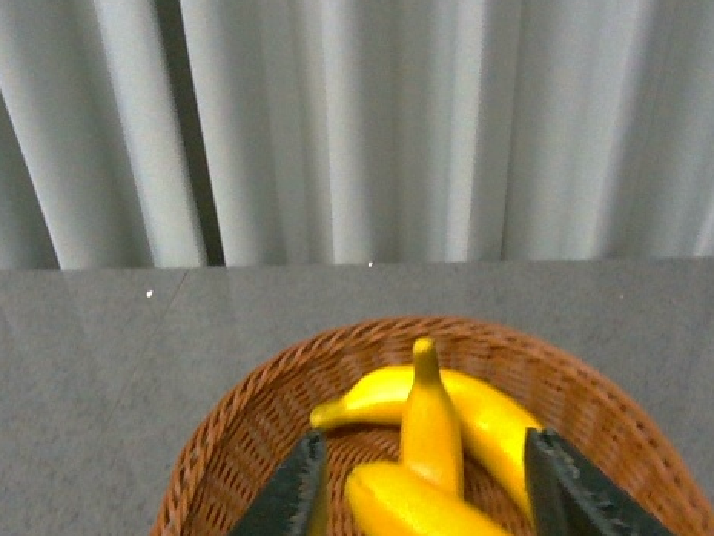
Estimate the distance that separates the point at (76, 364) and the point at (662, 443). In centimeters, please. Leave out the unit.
42.5

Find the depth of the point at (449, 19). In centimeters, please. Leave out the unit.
53.7

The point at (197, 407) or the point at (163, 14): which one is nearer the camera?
point at (197, 407)

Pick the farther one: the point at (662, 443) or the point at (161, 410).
point at (161, 410)

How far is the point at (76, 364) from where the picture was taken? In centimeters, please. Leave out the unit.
48.8

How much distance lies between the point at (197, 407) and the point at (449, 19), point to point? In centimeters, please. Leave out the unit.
38.3

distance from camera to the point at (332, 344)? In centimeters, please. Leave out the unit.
39.4

